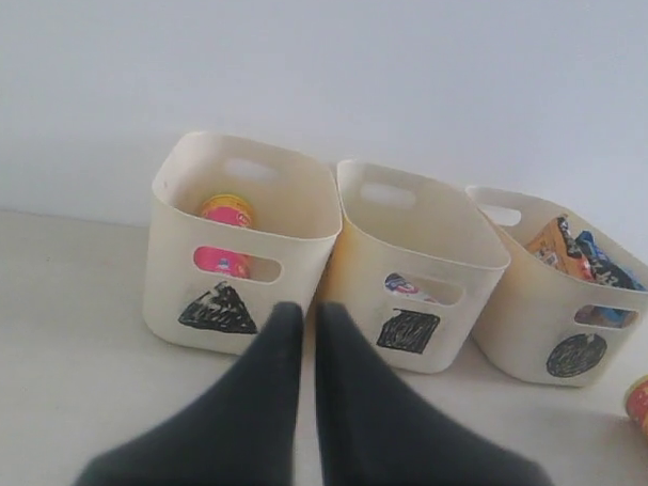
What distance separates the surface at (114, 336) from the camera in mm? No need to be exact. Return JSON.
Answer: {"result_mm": 487}
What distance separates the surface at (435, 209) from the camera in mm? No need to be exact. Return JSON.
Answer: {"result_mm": 694}
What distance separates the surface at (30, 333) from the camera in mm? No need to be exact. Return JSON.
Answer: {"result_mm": 463}
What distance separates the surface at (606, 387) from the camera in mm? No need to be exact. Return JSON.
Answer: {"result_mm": 635}
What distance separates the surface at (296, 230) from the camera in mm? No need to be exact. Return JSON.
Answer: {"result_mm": 660}
